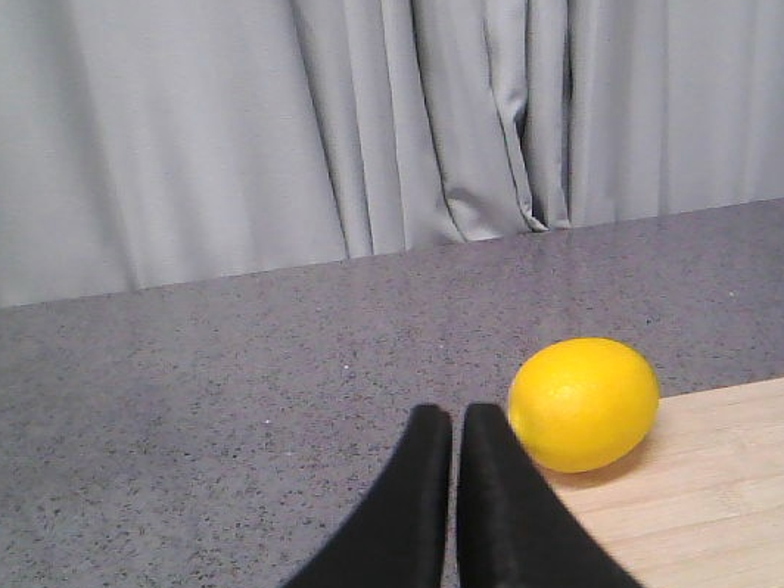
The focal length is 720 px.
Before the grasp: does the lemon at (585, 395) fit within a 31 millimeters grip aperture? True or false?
False
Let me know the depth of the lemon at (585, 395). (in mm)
About 356 millimeters
